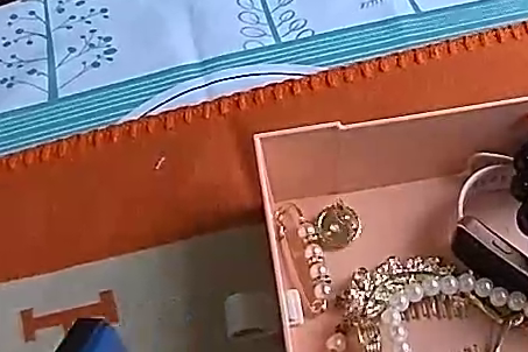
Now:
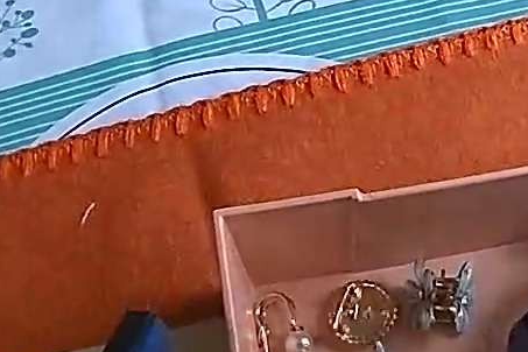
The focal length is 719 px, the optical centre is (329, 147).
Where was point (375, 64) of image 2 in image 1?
[355, 69]
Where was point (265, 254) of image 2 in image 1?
[283, 172]
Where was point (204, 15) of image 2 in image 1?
[236, 39]
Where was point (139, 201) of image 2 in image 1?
[196, 155]
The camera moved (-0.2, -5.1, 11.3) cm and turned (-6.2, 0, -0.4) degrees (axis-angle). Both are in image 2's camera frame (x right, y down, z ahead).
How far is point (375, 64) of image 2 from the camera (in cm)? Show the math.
Match in image 1: (355, 69)
Lens distortion: small
Corrected for the turn = (355, 69) rotated by (6.2, 0, 0.4) degrees = (356, -11)
Disparity in y = -11 - 64 = -75 px
Pixels from centre = -11 - 147 = -158 px
Depth = (focal length * move down - pixels from centre * move ahead) / disparity = (719 * (-5.1) - (-158) * 11.3) / (-75) = (-3666.9 - (-1785.4)) / (-75) = -1881.5 / (-75) = 25.1 cm
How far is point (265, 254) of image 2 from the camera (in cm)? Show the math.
Match in image 1: (283, 172)
Lens distortion: small
Corrected for the turn = (283, 172) rotated by (6.2, 0, 0.4) degrees = (283, 94)
Disparity in y = 94 - 254 = -160 px
Pixels from centre = 94 - 147 = -53 px
Depth = (focal length * move down - pixels from centre * move ahead) / disparity = (719 * (-5.1) - (-53) * 11.3) / (-160) = (-3666.9 - (-598.9)) / (-160) = -3068 / (-160) = 19.2 cm
